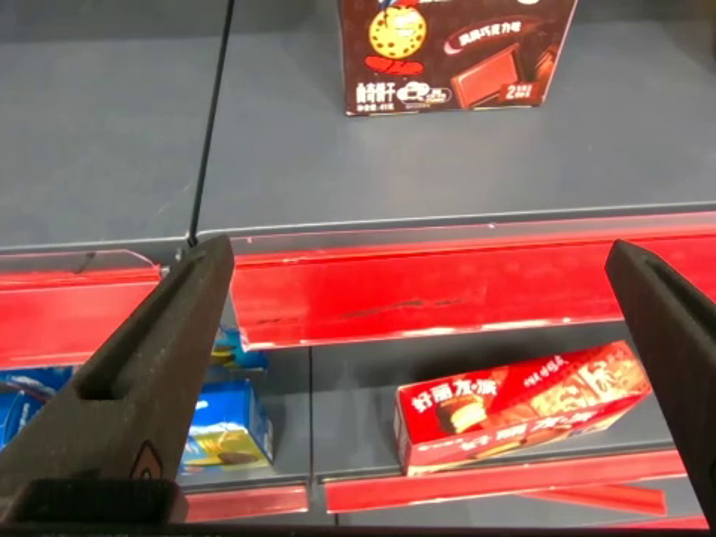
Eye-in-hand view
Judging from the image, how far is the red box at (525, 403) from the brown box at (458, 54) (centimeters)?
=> 34.5
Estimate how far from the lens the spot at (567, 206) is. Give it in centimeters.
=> 18.2
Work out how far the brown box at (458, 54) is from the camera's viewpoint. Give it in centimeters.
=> 19.1
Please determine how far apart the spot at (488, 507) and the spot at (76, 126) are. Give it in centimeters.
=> 52.0
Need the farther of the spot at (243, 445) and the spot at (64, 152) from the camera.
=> spot at (243, 445)
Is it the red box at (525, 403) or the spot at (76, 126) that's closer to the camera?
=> spot at (76, 126)
